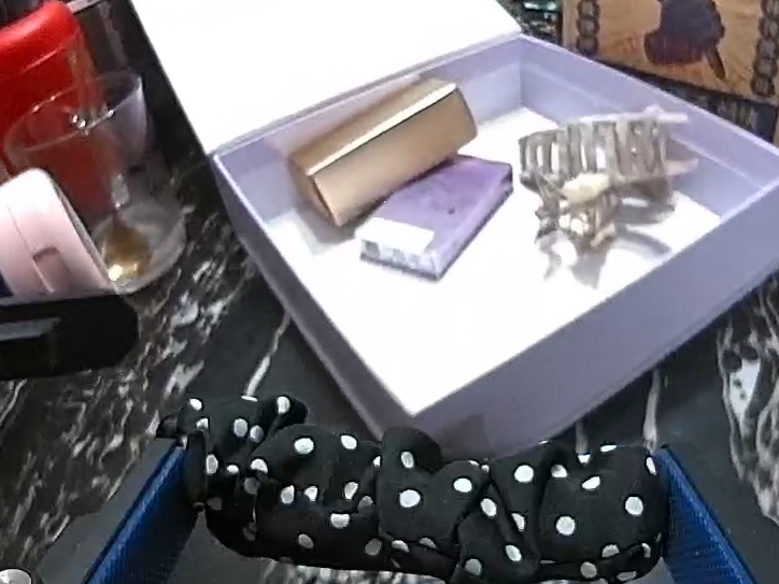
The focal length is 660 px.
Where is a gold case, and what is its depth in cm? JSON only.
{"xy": [383, 165], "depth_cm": 36.0}
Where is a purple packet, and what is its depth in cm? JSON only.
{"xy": [437, 229], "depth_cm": 33.7}
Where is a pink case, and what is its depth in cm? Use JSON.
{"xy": [39, 234], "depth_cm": 13.6}
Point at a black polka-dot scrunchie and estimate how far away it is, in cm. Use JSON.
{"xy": [426, 509], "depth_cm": 9.5}
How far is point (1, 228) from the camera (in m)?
0.135
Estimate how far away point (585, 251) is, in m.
0.331
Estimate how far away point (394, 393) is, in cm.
21.2
